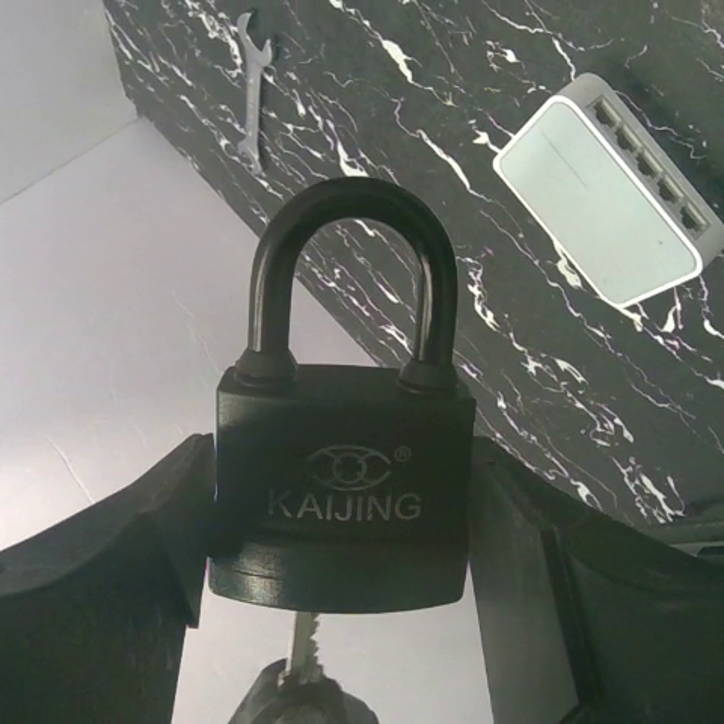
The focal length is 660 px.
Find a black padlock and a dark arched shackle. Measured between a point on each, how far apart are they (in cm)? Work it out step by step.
Black padlock: at (341, 438), depth ≈ 12.8 cm
Dark arched shackle: at (337, 199), depth ≈ 12.3 cm
Difference in the image plane ≈ 4.5 cm
Depth difference = 12.8 - 12.3 = 0.5 cm
Straight-line distance = √(difference in the image plane² + depth difference²) = √(4.5² + 0.5²) = 4.5 cm
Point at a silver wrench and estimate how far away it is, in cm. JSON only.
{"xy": [257, 56], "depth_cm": 49.1}
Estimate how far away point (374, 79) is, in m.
0.411
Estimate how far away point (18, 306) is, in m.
0.748
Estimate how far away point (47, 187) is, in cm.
79.6
